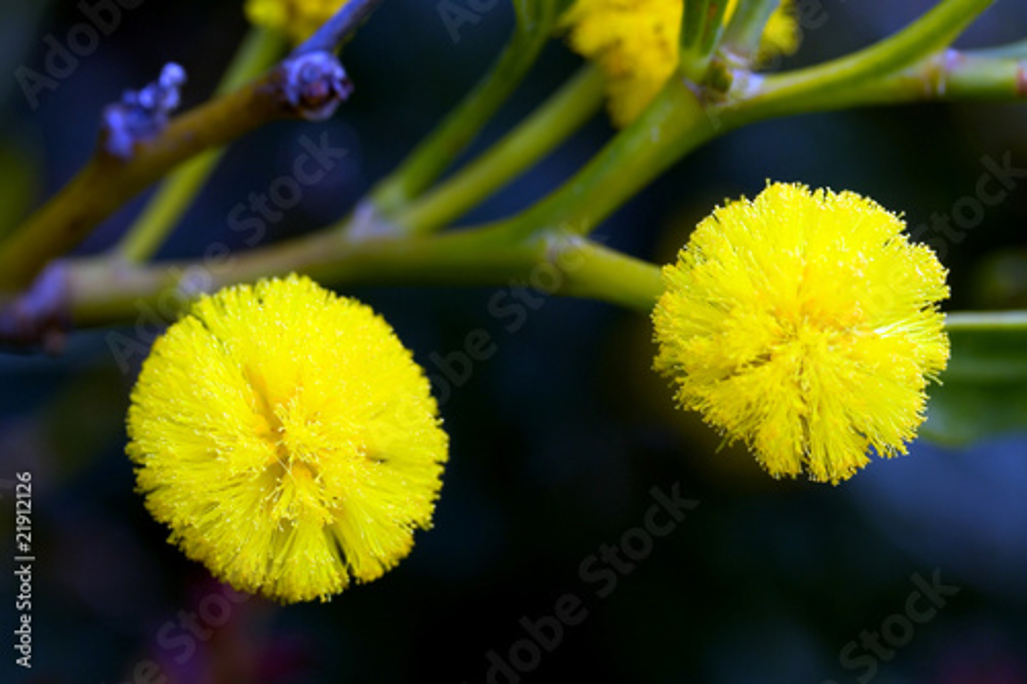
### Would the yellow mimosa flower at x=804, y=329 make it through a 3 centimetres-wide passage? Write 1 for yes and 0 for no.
1

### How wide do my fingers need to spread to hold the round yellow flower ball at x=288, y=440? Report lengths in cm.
about 1.3 centimetres

